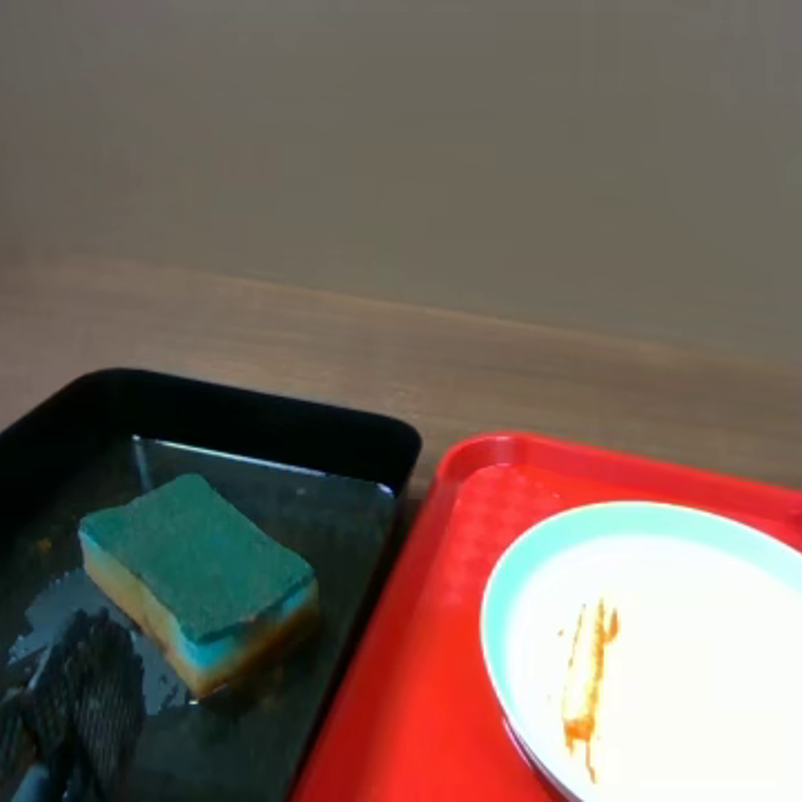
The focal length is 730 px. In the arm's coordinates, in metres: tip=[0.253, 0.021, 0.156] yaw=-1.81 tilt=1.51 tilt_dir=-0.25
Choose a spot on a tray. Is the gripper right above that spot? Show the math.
Tray: pixel (431, 647)
Going straight down, the gripper lands: below the picture
Error right in the picture ~ -0.005 m
Error up in the picture ~ 0.147 m
Picture right, in the arm's axes = (cos(yaw), sin(yaw)) = (cos(-1.81), sin(-1.81)) = (-0.237, -0.972)
Picture up, in the arm's axes = (-sin(yaw), cos(yaw)) = (0.972, -0.237)
Move = error right * picture right + error up * picture up = -0.005 * (-0.237, -0.972) + 0.147 * (0.972, -0.237) = (0.144, -0.030) m
New position = tip + move = (0.253, 0.021) + (0.144, -0.030) = (0.397, -0.009) m
Distance to move = sqrt(0.144**2 + (-0.030)**2) = 0.147 m
Lined up (within 0.02 m)? 0.147 >= 0.02, so no
